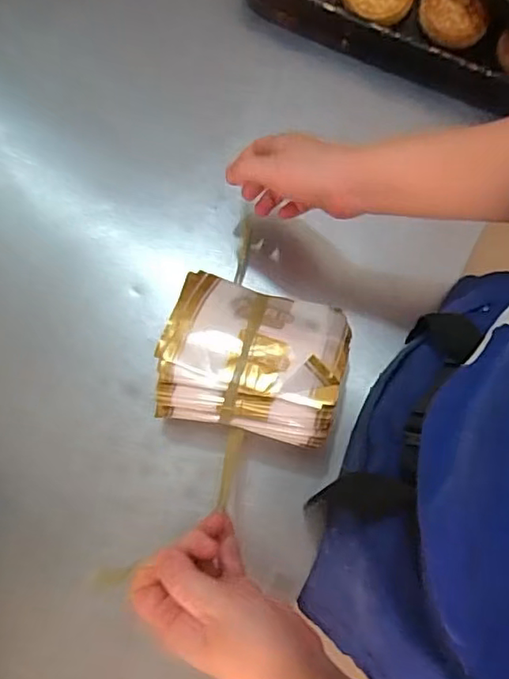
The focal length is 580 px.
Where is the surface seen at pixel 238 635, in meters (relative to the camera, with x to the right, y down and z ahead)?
(-0.009, 0.168, 0.320)

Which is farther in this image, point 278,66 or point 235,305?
point 278,66

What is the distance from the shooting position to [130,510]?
1.800 feet

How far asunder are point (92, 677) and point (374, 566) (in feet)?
1.022

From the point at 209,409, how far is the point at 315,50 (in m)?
0.441

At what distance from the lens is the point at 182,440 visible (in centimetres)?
54.8

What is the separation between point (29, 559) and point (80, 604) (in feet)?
0.211

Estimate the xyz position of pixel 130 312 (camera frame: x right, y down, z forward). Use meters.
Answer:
(-0.127, -0.027, 0.586)

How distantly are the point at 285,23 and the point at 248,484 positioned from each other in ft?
1.693

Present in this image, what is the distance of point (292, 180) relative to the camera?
465 millimetres

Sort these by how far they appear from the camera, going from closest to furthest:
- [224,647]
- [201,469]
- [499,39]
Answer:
[224,647] < [201,469] < [499,39]

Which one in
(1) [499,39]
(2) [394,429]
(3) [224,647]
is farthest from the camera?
(1) [499,39]

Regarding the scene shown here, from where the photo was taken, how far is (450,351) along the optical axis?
39.9cm

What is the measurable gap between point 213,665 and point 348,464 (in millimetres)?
183

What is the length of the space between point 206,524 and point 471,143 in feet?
1.037

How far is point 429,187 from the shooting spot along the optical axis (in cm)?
42.7

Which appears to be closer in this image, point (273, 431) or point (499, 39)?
point (273, 431)

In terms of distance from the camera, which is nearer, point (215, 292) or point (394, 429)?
point (394, 429)

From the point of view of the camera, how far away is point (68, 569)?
0.539 metres

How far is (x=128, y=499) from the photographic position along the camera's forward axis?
21.63 inches

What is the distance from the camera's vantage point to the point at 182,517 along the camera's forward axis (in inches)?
21.50

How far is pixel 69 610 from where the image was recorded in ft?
1.746

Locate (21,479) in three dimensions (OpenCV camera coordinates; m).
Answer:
(-0.227, 0.137, 0.555)
